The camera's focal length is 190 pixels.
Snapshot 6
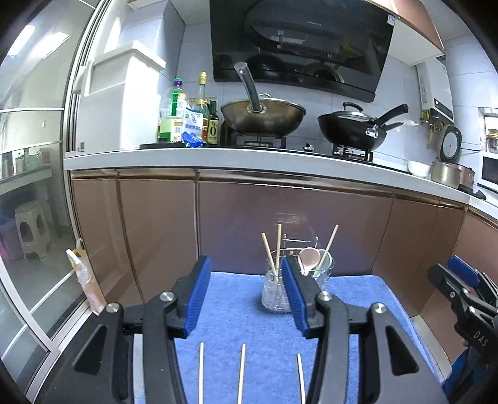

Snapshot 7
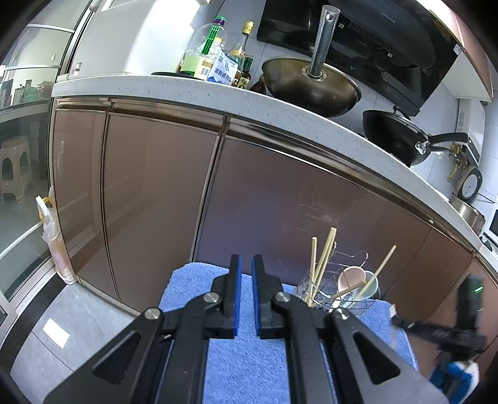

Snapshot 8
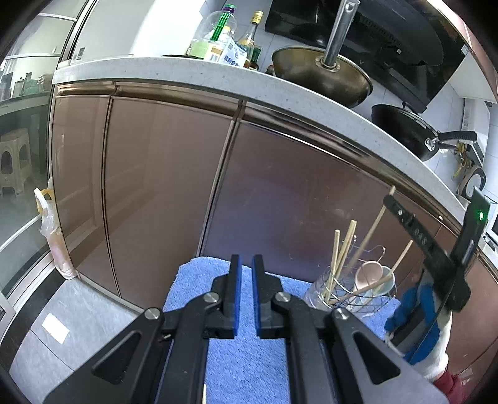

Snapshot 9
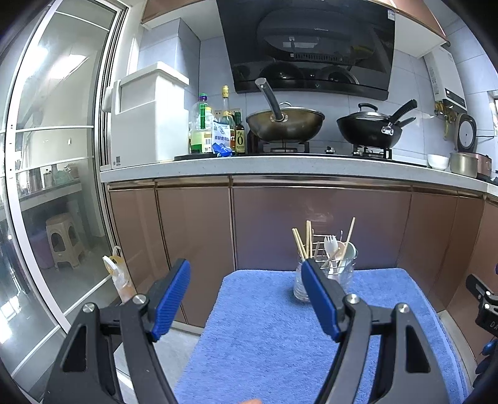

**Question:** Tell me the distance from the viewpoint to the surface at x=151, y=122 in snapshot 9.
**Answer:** 507 mm

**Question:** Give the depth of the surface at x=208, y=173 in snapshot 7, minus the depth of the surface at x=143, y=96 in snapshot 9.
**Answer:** -181 mm

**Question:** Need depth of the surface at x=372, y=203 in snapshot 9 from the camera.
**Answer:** 454 mm

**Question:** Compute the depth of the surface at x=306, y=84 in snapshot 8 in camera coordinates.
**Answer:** 417 mm

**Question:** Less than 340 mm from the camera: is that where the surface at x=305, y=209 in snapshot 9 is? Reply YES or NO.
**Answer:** NO

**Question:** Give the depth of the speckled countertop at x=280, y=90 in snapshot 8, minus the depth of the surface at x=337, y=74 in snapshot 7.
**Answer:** -112 mm

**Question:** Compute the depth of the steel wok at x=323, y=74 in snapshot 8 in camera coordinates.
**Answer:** 359 mm

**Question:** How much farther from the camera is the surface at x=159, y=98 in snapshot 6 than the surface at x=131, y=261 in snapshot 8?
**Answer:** 154 mm

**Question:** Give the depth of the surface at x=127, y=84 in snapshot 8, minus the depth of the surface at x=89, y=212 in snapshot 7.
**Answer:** -138 mm

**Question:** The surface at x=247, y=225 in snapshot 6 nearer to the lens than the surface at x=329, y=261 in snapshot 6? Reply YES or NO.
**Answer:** NO

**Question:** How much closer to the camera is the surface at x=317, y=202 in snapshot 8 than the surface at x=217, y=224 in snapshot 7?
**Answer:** 48 mm

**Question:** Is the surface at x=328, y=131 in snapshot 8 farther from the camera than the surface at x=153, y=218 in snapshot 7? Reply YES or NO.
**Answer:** NO

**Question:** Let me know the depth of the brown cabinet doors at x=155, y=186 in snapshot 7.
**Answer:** 333 mm

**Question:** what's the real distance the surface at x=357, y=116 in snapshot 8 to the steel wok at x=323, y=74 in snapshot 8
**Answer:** 232 mm

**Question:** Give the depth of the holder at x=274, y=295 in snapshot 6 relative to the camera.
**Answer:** 372 mm

